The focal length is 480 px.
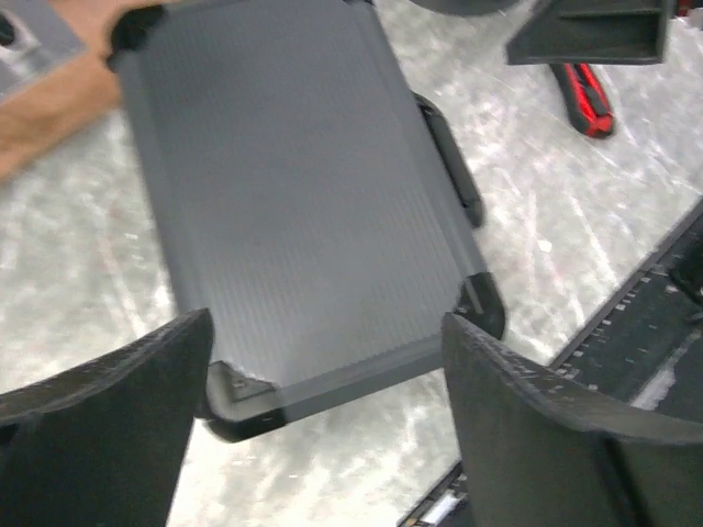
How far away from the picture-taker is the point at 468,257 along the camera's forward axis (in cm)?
32.3

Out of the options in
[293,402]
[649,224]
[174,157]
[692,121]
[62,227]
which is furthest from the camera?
[692,121]

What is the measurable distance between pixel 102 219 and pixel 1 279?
94 mm

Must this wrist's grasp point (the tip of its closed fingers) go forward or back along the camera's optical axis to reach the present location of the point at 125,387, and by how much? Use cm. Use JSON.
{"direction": "back", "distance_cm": 5.9}

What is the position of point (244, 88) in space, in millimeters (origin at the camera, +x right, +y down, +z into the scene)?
(-78, -127, 343)

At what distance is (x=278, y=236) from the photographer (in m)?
0.31

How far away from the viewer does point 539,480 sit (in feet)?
0.24

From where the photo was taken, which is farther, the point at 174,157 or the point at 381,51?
the point at 381,51

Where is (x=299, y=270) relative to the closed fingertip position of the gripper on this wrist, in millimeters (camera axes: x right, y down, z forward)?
(-26, -14, 160)

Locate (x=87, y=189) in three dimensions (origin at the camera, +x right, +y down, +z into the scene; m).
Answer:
(-0.234, -0.066, 0.414)

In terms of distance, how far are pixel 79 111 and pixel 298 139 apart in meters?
0.23

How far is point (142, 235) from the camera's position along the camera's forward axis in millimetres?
407

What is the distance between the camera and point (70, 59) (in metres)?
0.43

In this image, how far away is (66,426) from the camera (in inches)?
2.79

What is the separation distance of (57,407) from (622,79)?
0.58 meters

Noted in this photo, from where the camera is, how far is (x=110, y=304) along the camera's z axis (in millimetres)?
388

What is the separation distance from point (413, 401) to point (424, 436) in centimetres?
2.9

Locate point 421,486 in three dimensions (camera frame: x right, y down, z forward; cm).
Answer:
(5.5, 17.6, 37.2)

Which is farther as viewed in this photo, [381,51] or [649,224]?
[649,224]

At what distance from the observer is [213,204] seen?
1.038 feet

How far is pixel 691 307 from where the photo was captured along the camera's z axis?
0.43 metres

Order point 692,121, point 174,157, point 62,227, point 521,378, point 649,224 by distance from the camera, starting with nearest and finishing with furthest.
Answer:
point 521,378 → point 174,157 → point 62,227 → point 649,224 → point 692,121

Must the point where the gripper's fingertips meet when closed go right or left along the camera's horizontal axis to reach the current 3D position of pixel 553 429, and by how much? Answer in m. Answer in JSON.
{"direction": "right", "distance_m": 0.038}

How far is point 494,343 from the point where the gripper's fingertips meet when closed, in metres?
0.06

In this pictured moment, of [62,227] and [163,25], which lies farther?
[62,227]

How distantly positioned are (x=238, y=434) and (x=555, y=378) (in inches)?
9.17

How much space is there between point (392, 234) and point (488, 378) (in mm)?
226
